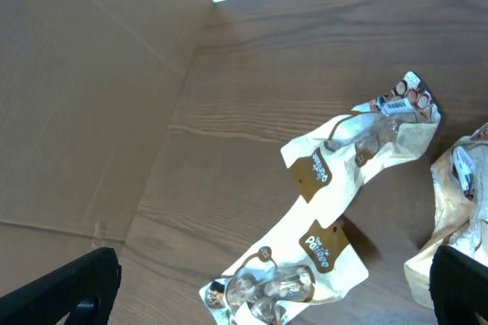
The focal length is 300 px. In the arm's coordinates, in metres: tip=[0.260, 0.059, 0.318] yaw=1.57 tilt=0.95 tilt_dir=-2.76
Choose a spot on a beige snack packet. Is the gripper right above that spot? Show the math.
Beige snack packet: at (372, 138)
Spot straight below the gripper: (380, 280)
Offset right in the image: about 0.017 m, after correcting for the viewing angle (in raw pixels, the point is left of the landing spot)
Offset up in the image: about 0.176 m
Image right, in the arm's axes = (cos(yaw), sin(yaw)) = (cos(1.57), sin(1.57)) = (0.001, 1.000)
Image up, in the arm's axes = (-sin(yaw), cos(yaw)) = (-1.000, 0.001)
Move = offset right * image right + offset up * image up = 0.017 * (0.001, 1.000) + 0.176 * (-1.000, 0.001) = (-0.176, 0.017) m
Goal = tip + move = (0.260, 0.059) + (-0.176, 0.017) = (0.084, 0.076) m
Distance to move = sqrt((-0.176)^2 + 0.017^2) = 0.177 m
Lined up (within 0.02 m)? 0.177 >= 0.02, so no
